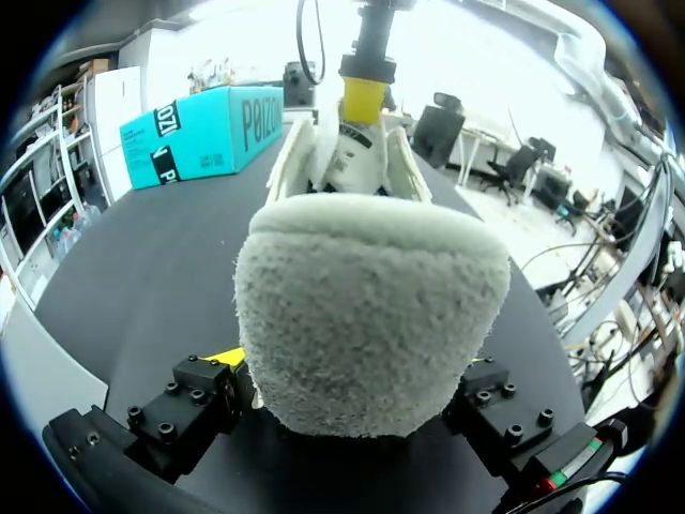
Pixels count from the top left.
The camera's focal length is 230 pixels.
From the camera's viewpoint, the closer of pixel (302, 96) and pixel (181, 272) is pixel (181, 272).
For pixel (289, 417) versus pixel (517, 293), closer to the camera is pixel (289, 417).
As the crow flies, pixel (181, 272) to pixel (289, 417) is 17.0 centimeters.
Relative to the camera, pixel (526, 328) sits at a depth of 14.7 centimeters.
